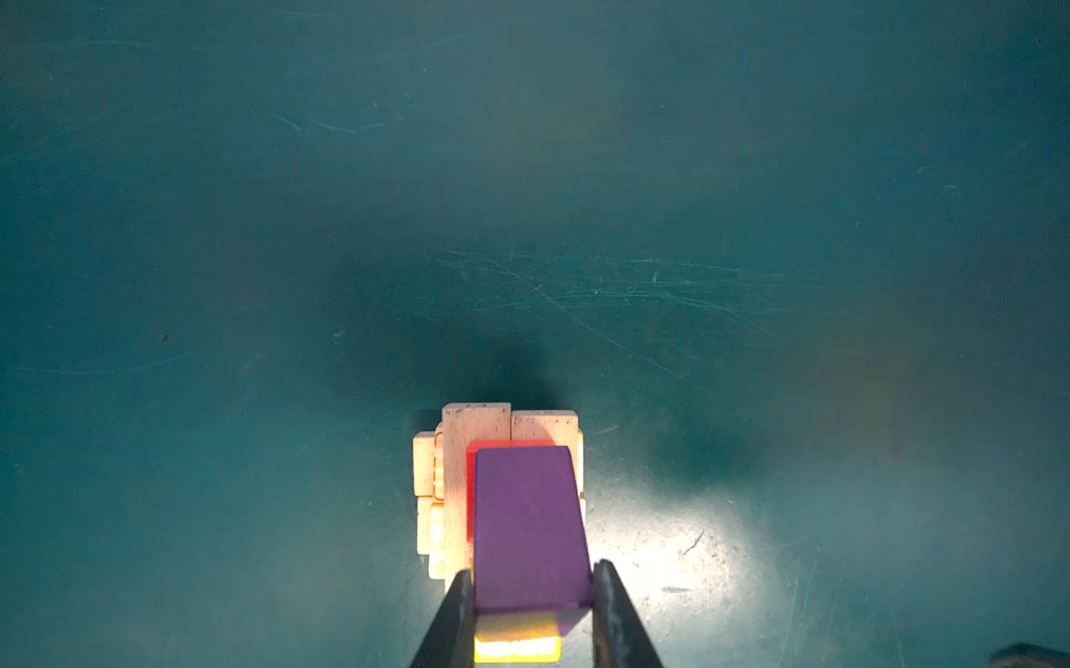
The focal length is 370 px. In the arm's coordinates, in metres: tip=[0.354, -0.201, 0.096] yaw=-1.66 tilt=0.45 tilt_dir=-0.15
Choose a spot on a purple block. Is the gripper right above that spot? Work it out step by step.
Purple block: pixel (530, 526)
Where the gripper would land: (524, 581)
Gap right in the image ≈ 0.002 m
Gap up in the image ≈ 0.008 m
Image right, in the arm's axes = (cos(yaw), sin(yaw)) = (cos(-1.66), sin(-1.66)) = (-0.089, -0.996)
Image up, in the arm's axes = (-sin(yaw), cos(yaw)) = (0.996, -0.089)
Move = gap right × image right + gap up × image up = 0.002 × (-0.089, -0.996) + 0.008 × (0.996, -0.089) = (0.008, -0.003) m
Goal = tip + move = (0.354, -0.201) + (0.008, -0.003) = (0.362, -0.204) m
Distance to move = √(0.008² + (-0.003)²) = 0.009 m
Lined up (within 0.02 m)? 0.009 < 0.02, so yes
